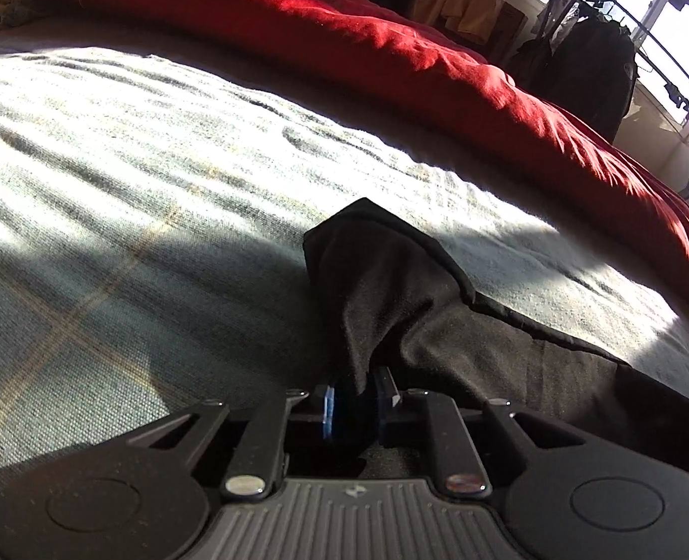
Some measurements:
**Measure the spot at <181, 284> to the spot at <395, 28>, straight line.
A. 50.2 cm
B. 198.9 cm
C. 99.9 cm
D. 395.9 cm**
A.

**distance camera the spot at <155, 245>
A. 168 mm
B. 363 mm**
A.

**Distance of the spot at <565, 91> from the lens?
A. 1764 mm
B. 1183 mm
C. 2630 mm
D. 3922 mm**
B.

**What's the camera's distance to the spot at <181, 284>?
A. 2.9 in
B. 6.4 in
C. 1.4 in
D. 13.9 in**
B.

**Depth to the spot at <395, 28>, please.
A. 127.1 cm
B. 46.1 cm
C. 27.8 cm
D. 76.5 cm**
B.

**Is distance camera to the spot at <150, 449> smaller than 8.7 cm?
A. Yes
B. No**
A.

